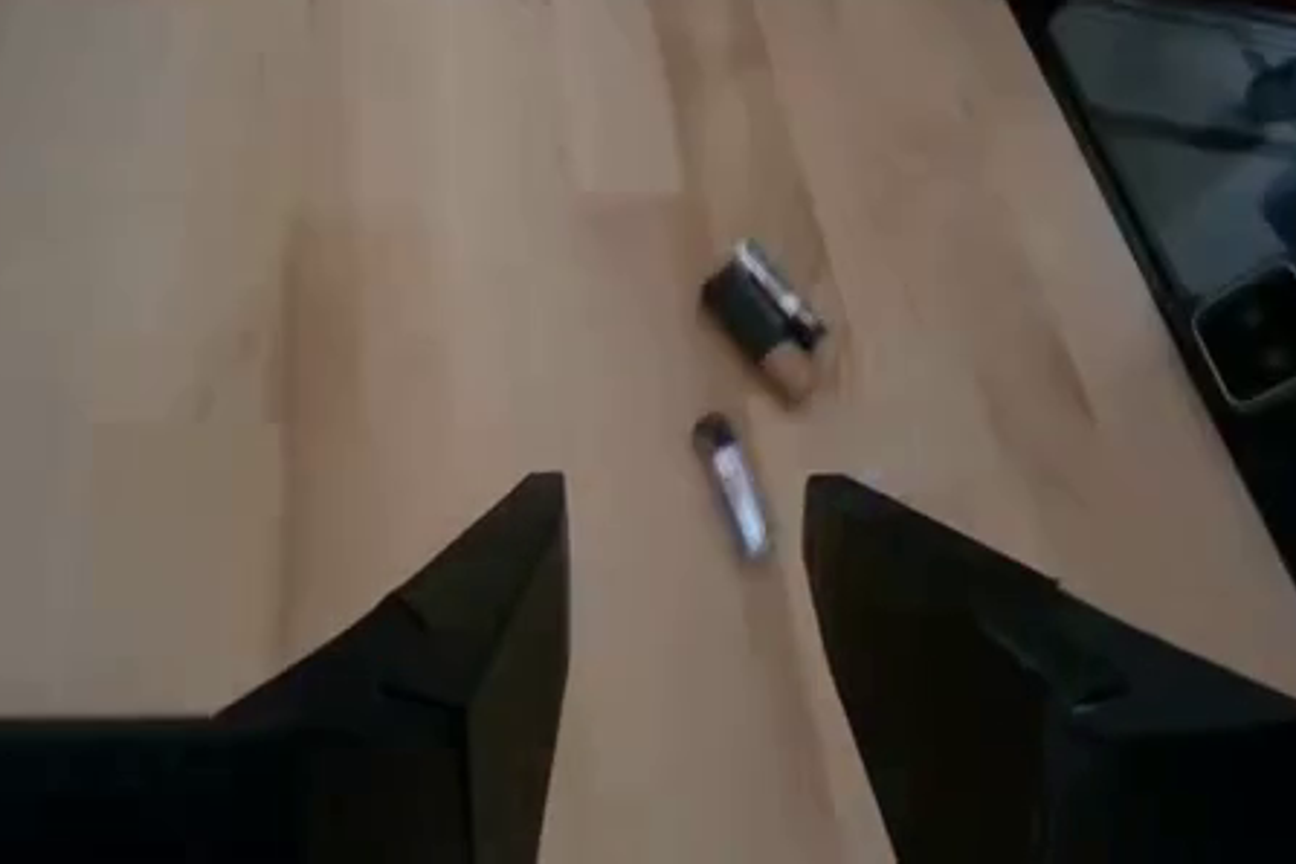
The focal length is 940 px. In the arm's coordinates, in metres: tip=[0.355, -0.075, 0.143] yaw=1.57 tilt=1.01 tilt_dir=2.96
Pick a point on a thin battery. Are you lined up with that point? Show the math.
Thin battery: pixel (734, 488)
Spot straight below the gripper: (484, 779)
Gap right in the image ≈ 0.067 m
Gap up in the image ≈ 0.083 m
Image right, in the arm's axes = (cos(yaw), sin(yaw)) = (cos(1.57), sin(1.57)) = (0.001, 1.000)
Image up, in the arm's axes = (-sin(yaw), cos(yaw)) = (-1.000, 0.001)
Move = gap right * image right + gap up * image up = 0.067 * (0.001, 1.000) + 0.083 * (-1.000, 0.001) = (-0.083, 0.067) m
New position = tip + move = (0.355, -0.075) + (-0.083, 0.067) = (0.272, -0.008) m
Length of the move = sqrt((-0.083)^2 + 0.067^2) = 0.107 m
Lined up (within 0.02 m)? 0.107 >= 0.02, so no
